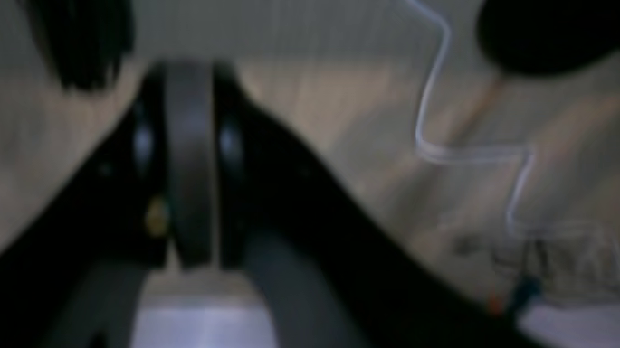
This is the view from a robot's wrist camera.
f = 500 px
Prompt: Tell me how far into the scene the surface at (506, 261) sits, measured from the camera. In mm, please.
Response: 1124

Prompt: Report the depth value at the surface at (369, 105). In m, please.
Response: 0.784

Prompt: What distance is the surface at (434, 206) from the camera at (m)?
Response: 0.972

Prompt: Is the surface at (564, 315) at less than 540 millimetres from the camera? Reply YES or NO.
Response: NO.

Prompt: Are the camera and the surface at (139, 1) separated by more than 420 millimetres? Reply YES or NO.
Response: YES.

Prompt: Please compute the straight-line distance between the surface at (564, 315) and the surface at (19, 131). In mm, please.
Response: 1225

